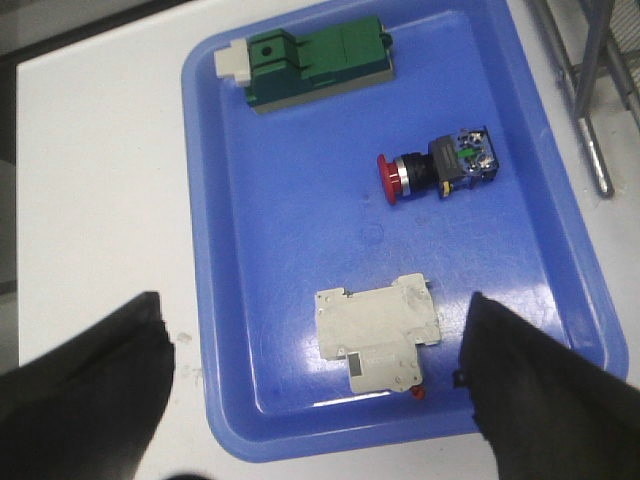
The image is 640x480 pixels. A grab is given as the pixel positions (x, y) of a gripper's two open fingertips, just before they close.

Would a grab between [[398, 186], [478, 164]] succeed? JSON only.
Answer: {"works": false, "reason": "too_narrow"}

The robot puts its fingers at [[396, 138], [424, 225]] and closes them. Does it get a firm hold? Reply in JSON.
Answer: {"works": true}

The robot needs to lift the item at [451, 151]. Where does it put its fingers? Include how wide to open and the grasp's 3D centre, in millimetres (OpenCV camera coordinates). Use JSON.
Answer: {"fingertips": [[426, 140], [449, 212]], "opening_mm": 58, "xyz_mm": [84, -30, 352]}

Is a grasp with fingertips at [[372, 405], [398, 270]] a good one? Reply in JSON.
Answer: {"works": true}

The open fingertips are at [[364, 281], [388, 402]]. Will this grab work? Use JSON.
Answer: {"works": true}

